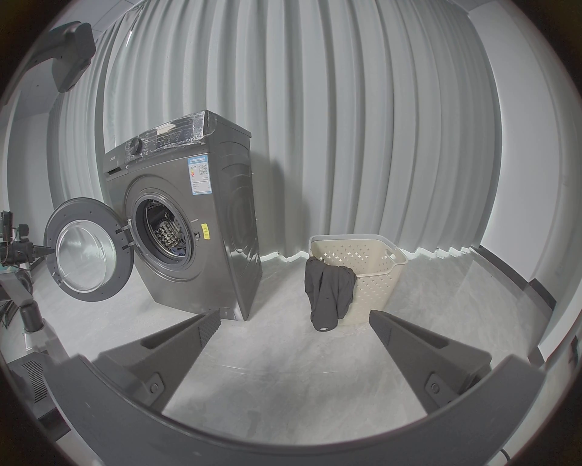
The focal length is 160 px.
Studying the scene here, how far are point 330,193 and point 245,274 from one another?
2.330ft

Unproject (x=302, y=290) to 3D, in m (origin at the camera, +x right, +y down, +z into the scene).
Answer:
(0.063, 0.338, 0.880)

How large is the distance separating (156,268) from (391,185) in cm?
145.3

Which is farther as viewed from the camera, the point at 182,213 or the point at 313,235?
the point at 313,235

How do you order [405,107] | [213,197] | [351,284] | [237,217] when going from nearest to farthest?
[213,197]
[351,284]
[237,217]
[405,107]

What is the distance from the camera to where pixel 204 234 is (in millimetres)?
476

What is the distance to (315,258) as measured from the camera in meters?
0.54

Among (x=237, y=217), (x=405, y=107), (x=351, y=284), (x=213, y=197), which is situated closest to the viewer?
(x=213, y=197)

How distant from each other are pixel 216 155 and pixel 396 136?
42.26 inches

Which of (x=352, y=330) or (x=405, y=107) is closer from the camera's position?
(x=352, y=330)

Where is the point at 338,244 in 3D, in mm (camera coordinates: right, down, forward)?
(225, 59, 739)

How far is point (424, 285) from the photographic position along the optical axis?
0.81 m

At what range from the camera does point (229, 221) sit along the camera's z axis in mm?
524

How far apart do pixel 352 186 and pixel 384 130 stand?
0.42 metres

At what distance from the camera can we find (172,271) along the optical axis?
22.45 inches

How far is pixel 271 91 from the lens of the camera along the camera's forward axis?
0.74 metres

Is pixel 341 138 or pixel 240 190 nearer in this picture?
pixel 240 190

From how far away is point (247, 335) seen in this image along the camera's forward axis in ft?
2.02

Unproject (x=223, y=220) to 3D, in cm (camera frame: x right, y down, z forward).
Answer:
(-21.6, -3.6, 47.7)

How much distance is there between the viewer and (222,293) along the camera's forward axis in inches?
23.10

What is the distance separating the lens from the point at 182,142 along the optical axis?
1.141 feet

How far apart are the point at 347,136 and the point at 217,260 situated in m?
0.94

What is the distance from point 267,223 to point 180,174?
71.8cm
